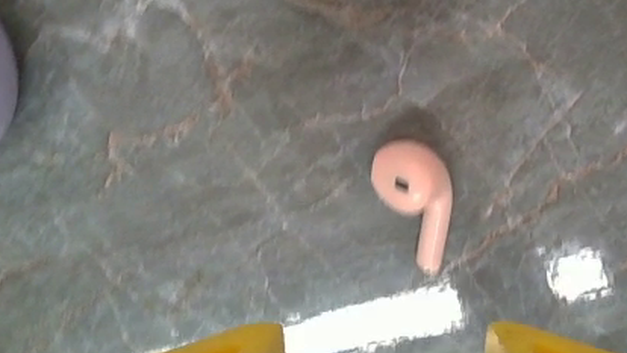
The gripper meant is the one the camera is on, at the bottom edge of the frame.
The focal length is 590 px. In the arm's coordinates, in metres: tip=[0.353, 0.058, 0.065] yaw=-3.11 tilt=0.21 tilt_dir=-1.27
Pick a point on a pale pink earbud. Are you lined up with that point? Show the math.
Pale pink earbud: pixel (409, 174)
Where the gripper would land: (396, 221)
Gap right in the picture ≈ 0.003 m
Gap up in the picture ≈ 0.016 m
Picture right, in the arm's axes = (cos(yaw), sin(yaw)) = (cos(-3.11), sin(-3.11)) = (-1.000, -0.032)
Picture up, in the arm's axes = (-sin(yaw), cos(yaw)) = (0.032, -1.000)
Move = gap right × picture right + gap up × picture up = 0.003 × (-1.000, -0.032) + 0.016 × (0.032, -1.000) = (-0.002, -0.016) m
New position = tip + move = (0.353, 0.058) + (-0.002, -0.016) = (0.351, 0.042) m
Distance to move = √((-0.002)² + (-0.016)²) = 0.016 m
Lined up (within 0.02 m)? 0.016 < 0.02, so yes
